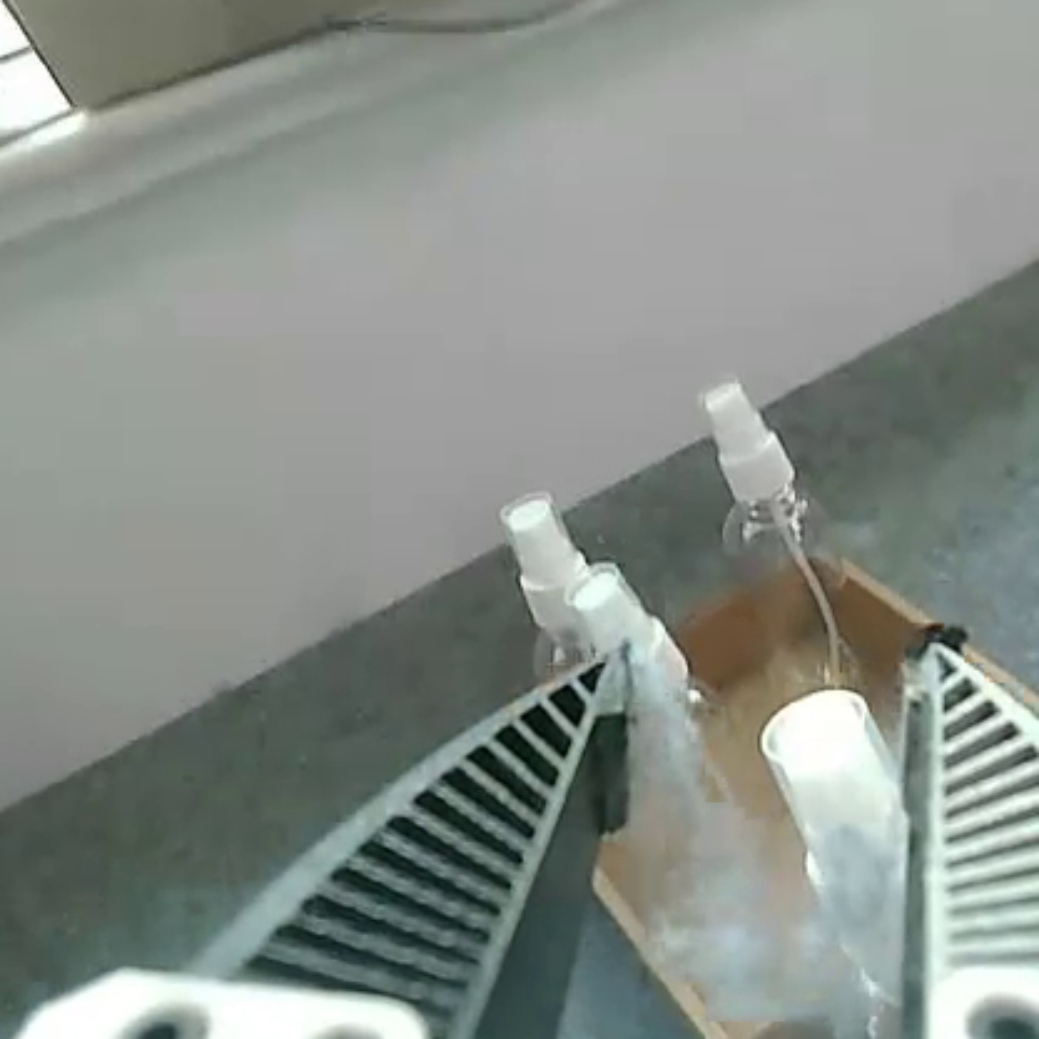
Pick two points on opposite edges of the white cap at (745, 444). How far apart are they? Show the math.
Real span ≈ 4.2 cm
Edge pixels: (716, 387), (771, 496)
Span in pixels = √((771 - 716)² + (496 - 387)²) = 122 px
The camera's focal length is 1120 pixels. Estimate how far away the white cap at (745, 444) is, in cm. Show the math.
Distance from the camera = focal length × real span / span in pixels = 1120 × 4.2 / 122 = 38.6 cm
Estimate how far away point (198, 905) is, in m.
0.453
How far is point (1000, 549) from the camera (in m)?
0.493
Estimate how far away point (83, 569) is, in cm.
48.6
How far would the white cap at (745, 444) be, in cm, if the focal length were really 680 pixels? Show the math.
Distance from the camera = focal length × real span / span in pixels = 680 × 4.2 / 122 = 23.4 cm
